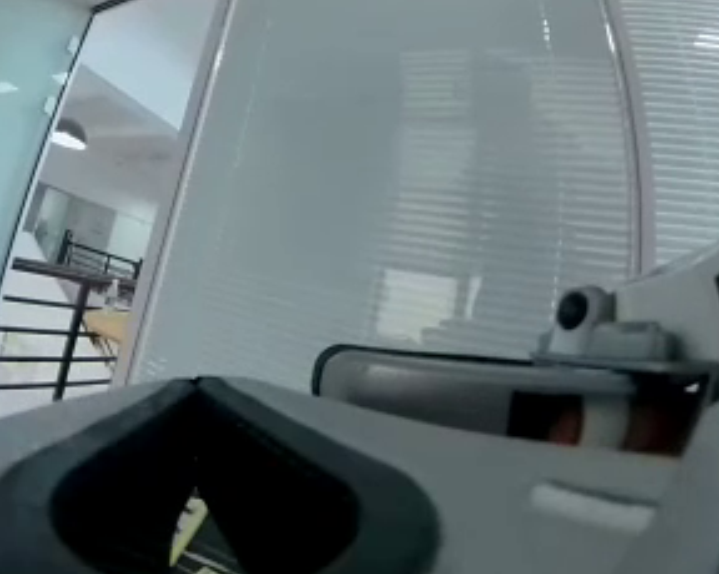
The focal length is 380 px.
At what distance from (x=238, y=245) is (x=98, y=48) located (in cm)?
166.8

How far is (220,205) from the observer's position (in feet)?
3.001

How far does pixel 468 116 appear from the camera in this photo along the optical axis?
80.7 centimetres

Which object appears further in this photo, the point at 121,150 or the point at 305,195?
the point at 121,150

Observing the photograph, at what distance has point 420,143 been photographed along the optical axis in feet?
2.707

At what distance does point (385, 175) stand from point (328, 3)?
55.3cm

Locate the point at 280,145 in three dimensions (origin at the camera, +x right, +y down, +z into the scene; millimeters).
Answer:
(-181, -351, 894)

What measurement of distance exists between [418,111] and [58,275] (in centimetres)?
200.3

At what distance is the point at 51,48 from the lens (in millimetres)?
1050

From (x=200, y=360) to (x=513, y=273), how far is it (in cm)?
71.1

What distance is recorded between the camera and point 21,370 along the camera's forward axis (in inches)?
63.47

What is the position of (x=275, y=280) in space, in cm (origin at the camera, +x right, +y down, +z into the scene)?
(-18.7, -1.1, 86.7)

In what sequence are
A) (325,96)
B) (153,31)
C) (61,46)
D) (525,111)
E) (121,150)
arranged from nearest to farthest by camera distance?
(525,111), (325,96), (61,46), (153,31), (121,150)

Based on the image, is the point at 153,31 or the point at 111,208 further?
the point at 111,208

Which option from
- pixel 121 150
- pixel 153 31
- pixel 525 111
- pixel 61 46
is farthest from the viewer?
pixel 121 150

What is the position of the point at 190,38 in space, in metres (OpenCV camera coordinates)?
(-0.797, -1.314, 1.561)

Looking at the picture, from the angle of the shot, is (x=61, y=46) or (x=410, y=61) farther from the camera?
(x=61, y=46)

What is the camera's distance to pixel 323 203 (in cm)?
86.0

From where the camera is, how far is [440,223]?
0.807 metres

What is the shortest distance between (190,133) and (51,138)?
94.1 cm

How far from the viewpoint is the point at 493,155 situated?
2.600 ft

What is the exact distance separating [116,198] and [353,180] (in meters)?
2.422

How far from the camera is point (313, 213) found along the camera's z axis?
0.864 m
